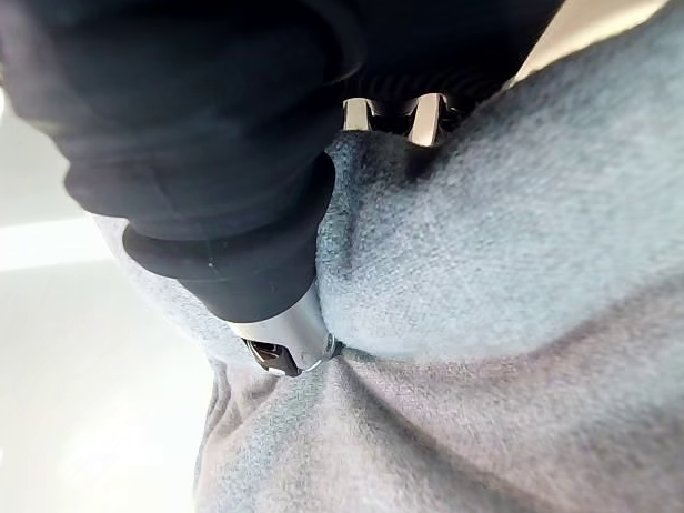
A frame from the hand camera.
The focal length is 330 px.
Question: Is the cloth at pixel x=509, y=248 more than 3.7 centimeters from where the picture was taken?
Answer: Yes

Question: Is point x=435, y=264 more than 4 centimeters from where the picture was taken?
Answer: Yes

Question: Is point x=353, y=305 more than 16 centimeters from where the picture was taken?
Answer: No

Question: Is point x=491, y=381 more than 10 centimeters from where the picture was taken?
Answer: No

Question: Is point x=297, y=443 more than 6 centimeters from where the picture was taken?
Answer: Yes

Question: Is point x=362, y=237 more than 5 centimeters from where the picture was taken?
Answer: Yes

